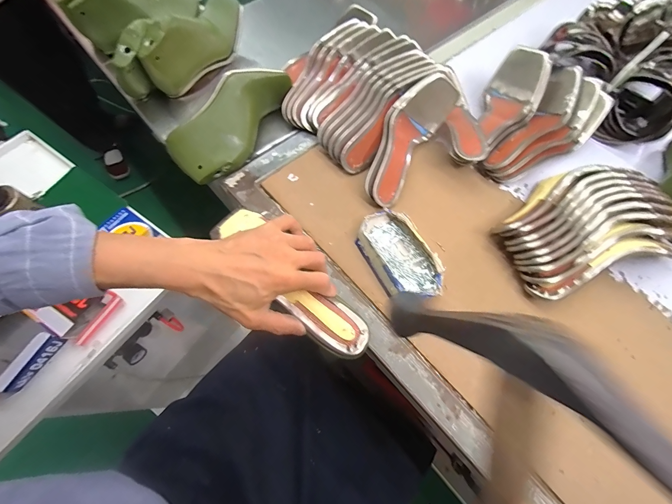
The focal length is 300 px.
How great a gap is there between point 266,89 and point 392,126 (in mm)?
215

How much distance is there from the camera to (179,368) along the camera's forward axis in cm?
78.2

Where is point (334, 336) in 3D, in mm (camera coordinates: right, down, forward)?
(-2, 88, 309)

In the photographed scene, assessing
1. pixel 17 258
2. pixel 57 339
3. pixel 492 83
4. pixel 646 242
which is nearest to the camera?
pixel 17 258

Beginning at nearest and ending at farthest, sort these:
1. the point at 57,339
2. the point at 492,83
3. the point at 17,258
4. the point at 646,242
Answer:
the point at 17,258
the point at 646,242
the point at 57,339
the point at 492,83

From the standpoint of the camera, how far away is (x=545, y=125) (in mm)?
469

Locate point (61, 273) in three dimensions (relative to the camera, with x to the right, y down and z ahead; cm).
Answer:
(-21.5, 1.7, 23.2)

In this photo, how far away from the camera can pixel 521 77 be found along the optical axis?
0.49 meters

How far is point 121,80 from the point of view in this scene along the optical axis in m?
0.49

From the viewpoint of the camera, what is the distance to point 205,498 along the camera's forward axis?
41.0cm

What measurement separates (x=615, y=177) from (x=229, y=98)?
55.6cm

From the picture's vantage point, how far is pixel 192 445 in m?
0.45

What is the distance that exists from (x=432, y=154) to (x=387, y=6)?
70.0cm

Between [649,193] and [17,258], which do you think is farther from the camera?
[649,193]

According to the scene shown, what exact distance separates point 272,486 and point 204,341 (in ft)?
1.54

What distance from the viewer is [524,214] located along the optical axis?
409 mm

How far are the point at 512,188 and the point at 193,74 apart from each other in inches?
23.33

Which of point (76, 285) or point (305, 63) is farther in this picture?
point (305, 63)

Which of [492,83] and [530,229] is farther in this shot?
[492,83]

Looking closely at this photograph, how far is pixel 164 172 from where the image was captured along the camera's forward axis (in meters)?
1.39

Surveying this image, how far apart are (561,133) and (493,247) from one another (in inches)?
8.78

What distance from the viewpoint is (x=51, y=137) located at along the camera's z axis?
1232mm

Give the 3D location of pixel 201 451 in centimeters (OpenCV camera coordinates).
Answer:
(-20.1, 29.9, 44.4)
